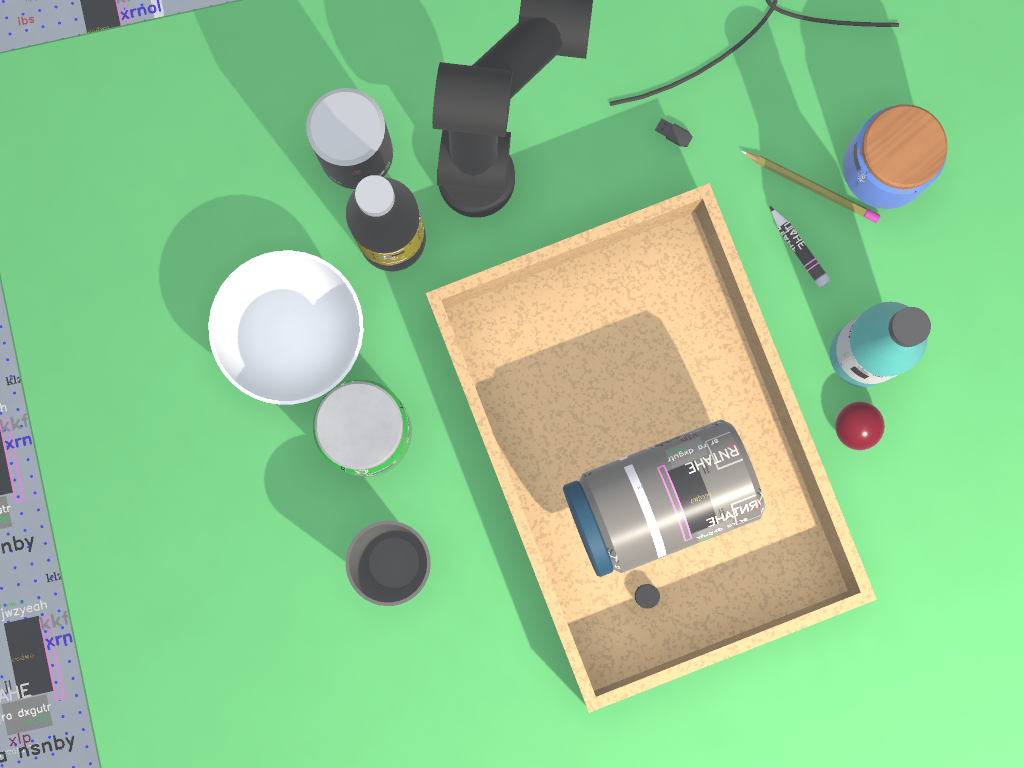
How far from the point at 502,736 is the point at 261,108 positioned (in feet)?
1.96

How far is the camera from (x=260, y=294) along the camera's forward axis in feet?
6.13

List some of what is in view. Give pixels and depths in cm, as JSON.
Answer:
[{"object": "can", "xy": [349, 136], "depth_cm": 176.6}, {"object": "bottle", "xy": [880, 344], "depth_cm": 169.8}]

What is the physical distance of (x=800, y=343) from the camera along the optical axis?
1.87 meters

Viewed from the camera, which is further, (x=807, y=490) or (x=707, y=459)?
(x=807, y=490)

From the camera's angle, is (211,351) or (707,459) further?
(211,351)

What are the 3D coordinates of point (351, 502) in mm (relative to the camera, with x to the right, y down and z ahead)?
(-141, 104, 1864)

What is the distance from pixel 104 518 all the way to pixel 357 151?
0.40 m

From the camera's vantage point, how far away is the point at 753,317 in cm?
180.0

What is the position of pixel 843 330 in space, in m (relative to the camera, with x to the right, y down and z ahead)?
(0.285, -0.046, 1.818)

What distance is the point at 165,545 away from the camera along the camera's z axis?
1862 millimetres

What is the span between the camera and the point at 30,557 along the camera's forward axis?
2569mm

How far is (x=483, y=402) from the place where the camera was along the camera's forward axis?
1868 millimetres

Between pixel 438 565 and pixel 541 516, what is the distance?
10.0 cm

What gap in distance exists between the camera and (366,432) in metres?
1.77

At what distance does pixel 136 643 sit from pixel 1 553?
0.77 metres

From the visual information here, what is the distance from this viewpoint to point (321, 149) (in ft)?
5.79
